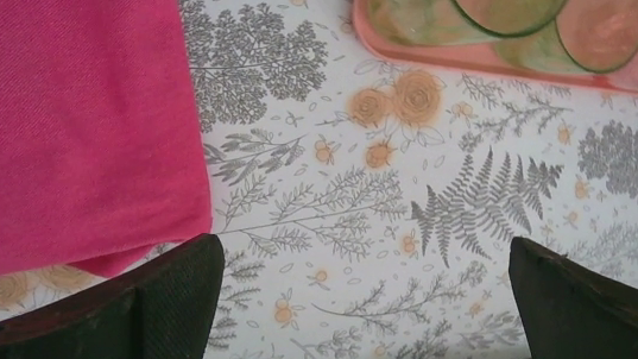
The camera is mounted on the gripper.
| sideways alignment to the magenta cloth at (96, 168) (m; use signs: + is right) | -0.166 |
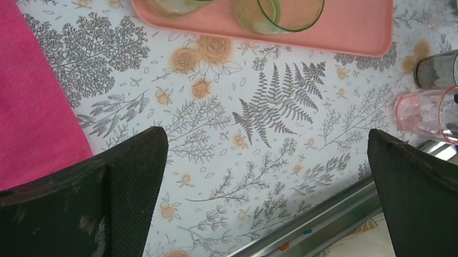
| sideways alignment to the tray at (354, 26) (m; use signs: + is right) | 0.131 |
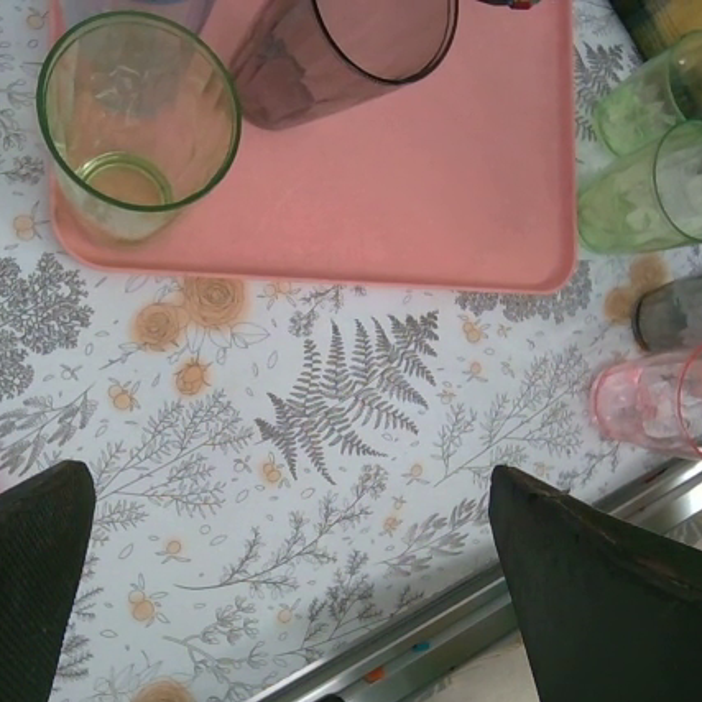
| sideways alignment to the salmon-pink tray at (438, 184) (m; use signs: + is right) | 0.107 |
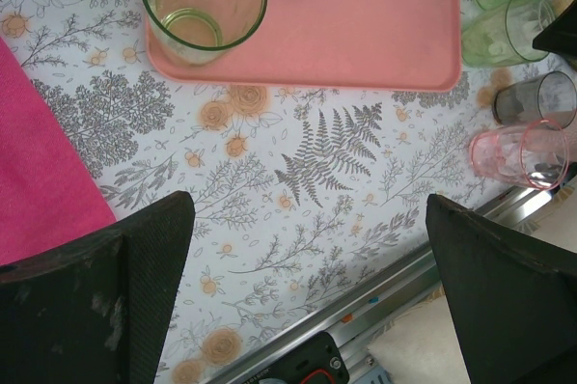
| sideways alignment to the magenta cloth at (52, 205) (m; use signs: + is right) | -0.218 |
